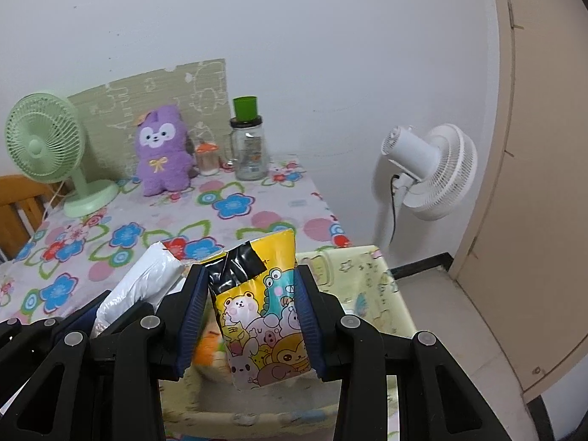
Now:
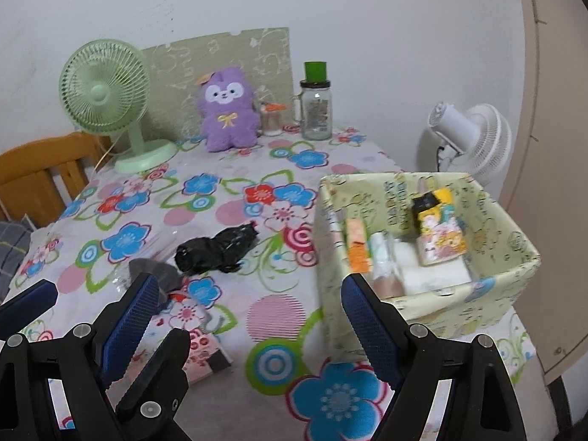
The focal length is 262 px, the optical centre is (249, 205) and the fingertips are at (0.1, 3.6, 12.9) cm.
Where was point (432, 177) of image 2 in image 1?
[321, 256]
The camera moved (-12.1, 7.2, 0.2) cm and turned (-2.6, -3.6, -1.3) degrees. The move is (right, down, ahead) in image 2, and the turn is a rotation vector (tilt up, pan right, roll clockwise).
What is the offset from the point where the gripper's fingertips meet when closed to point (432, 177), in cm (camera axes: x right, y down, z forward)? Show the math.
Match in image 1: (321, 256)
Lens distortion: too large to triangulate
Depth ~ 23.6 cm
Right of the camera ~ 20.2 cm
Down from the camera ~ -3.2 cm
From the fingertips = (right, down, depth) - fingertips = (20.2, -3.2, 23.6) - (0.1, 3.6, 12.9) = (20.1, -6.8, 10.7) cm
Between the fingers? no
